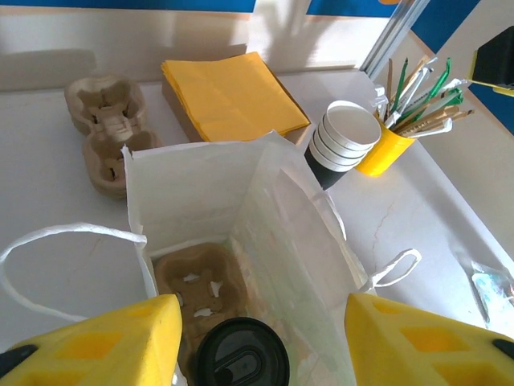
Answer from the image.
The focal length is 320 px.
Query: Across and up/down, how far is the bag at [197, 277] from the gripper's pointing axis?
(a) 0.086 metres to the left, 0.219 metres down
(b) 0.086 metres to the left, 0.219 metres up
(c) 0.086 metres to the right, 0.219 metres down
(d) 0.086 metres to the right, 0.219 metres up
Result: a
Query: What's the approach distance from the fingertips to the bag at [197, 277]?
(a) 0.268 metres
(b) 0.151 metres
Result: a
